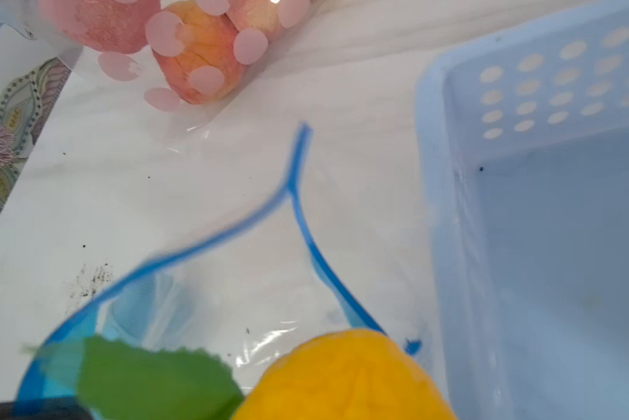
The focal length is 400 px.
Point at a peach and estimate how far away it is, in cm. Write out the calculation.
Pixel: (189, 37)
Endpoints: (161, 69), (236, 31)
Apparent span = sqrt((236 - 161)^2 + (69 - 31)^2) = 84 px
Real span ≈ 5.2 cm
Depth = focal length * real span / apparent span = 400 * 5.2 / 84 = 24.8 cm
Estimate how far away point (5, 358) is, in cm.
35.6
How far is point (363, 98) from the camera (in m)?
0.261
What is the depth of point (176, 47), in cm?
24.1
